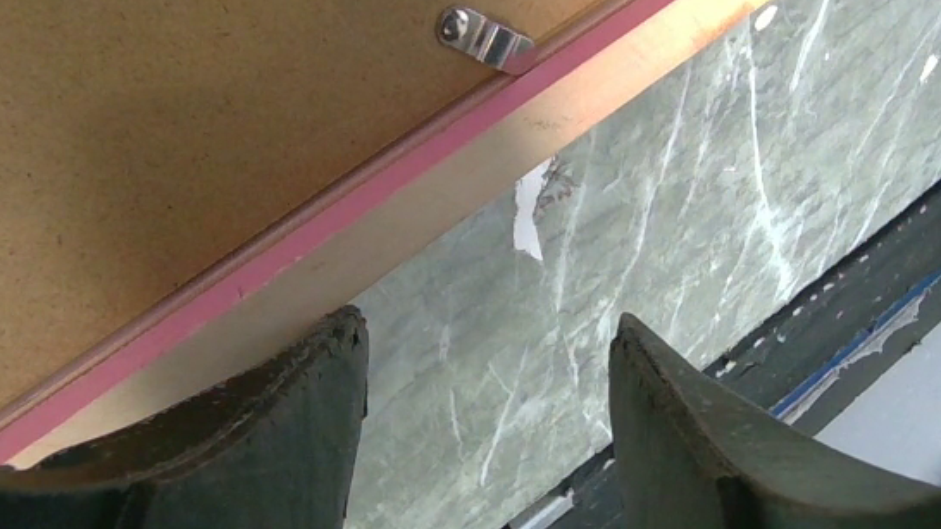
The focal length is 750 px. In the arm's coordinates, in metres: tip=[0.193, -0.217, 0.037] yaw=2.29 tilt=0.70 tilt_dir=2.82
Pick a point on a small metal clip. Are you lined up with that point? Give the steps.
Small metal clip: pixel (473, 33)
Where the gripper would land if lowered vertically: (415, 257)
Offset right in the picture ≈ 0.008 m
Offset up in the picture ≈ 0.054 m
Picture right, in the arm's axes = (cos(yaw), sin(yaw)) = (cos(2.29), sin(2.29)) = (-0.659, 0.752)
Picture up, in the arm's axes = (-sin(yaw), cos(yaw)) = (-0.752, -0.659)
Move = offset right × picture right + offset up × picture up = 0.008 × (-0.659, 0.752) + 0.054 × (-0.752, -0.659) = (-0.046, -0.030) m
Target = tip + move = (0.193, -0.217) + (-0.046, -0.030) = (0.147, -0.247) m
Distance to move = √((-0.046)² + (-0.030)²) = 0.055 m
Lined up (within 0.02 m)? 0.055 ≥ 0.02, so no
